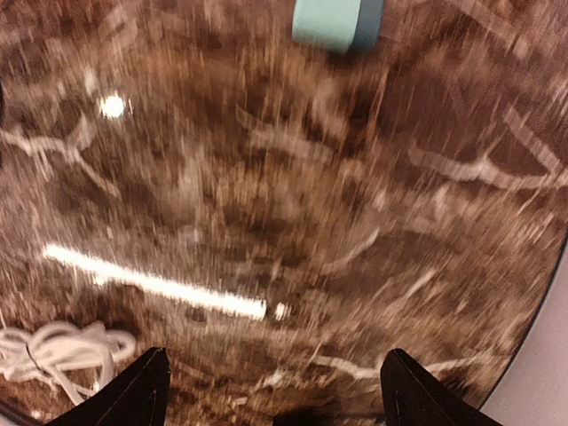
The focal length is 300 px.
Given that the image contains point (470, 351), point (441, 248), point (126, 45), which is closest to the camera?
point (126, 45)

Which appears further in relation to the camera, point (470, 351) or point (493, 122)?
point (470, 351)

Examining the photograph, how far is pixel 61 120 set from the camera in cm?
16.9

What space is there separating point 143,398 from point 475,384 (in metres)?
0.301

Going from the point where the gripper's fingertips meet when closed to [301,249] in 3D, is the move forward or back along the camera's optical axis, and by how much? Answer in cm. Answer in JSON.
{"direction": "forward", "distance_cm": 9.6}

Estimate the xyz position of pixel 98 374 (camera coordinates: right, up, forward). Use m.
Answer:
(-0.155, -0.140, 0.210)

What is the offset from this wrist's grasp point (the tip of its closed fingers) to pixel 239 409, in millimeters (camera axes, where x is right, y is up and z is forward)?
(-31, -111, 124)

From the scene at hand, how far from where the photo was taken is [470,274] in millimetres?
197

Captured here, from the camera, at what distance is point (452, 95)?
17.1 cm

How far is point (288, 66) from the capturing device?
0.167 m

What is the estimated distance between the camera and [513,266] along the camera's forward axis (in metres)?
0.197

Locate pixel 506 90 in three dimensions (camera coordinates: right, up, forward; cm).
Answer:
(17.3, 9.2, 16.9)

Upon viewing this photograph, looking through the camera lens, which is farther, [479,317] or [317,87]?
[479,317]

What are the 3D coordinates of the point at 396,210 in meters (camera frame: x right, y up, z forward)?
(0.078, 0.002, 0.186)

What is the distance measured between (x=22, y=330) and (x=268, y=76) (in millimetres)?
304

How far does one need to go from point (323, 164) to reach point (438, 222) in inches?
3.57

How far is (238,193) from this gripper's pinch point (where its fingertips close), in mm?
112

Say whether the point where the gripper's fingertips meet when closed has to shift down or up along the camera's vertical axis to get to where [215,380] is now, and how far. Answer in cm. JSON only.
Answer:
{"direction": "down", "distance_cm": 7.8}

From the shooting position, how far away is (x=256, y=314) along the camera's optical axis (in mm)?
198

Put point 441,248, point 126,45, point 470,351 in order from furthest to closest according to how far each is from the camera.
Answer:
1. point 470,351
2. point 441,248
3. point 126,45

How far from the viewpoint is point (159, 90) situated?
0.168 meters

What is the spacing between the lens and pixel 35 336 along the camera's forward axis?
201 millimetres

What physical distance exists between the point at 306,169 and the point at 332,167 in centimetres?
1.6

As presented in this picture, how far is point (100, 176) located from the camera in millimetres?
178

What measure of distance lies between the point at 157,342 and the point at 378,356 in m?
0.168

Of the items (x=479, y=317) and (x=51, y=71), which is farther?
(x=479, y=317)

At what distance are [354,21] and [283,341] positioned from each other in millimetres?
208
